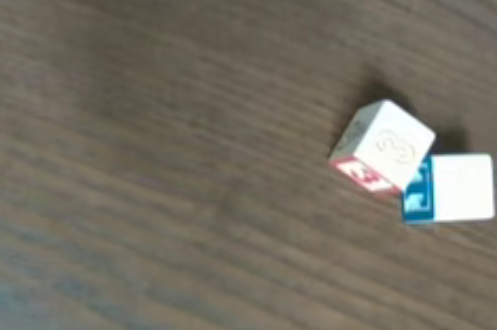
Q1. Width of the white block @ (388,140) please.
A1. Maybe 1.4in.

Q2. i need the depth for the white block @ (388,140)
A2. Maybe 12.1in.

